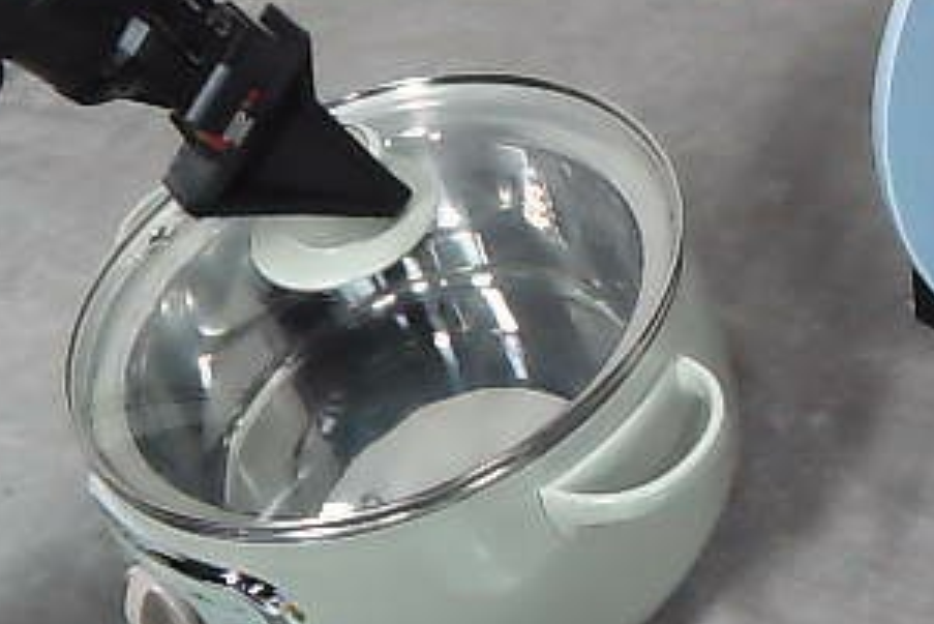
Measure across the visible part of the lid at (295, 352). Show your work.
Real span ≈ 23.5 cm
Opposite edges: (94, 457), (665, 162)
Span in pixels = √((665 − 94)² + (457 − 162)²) = 643 px
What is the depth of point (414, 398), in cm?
64.3
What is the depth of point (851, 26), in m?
0.78
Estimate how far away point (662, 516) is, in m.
0.48
